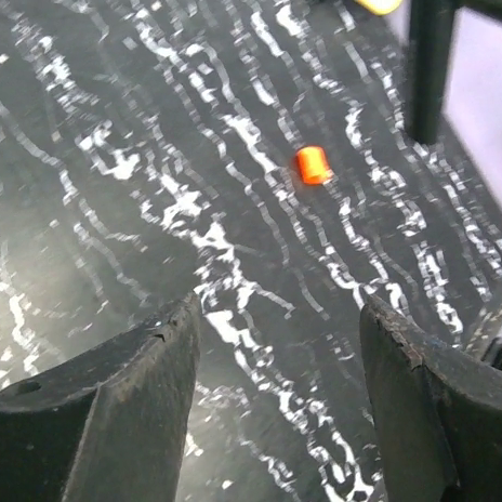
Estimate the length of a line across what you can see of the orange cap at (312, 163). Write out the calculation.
Physical size ~ 3.9 cm
Endpoints: (307, 146), (319, 184)
Size in pixels = sqrt((319 - 307)**2 + (184 - 146)**2) = 40 px
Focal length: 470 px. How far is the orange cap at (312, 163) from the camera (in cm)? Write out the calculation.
Depth = focal length * physical size / size in pixels = 470 * 3.9 / 40 = 45.8 cm
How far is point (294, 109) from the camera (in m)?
0.483
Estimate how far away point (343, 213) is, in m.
0.474
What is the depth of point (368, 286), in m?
0.459
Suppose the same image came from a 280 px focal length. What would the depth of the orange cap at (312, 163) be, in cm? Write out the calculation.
Depth = focal length * physical size / size in pixels = 280 * 3.9 / 40 = 27.3 cm
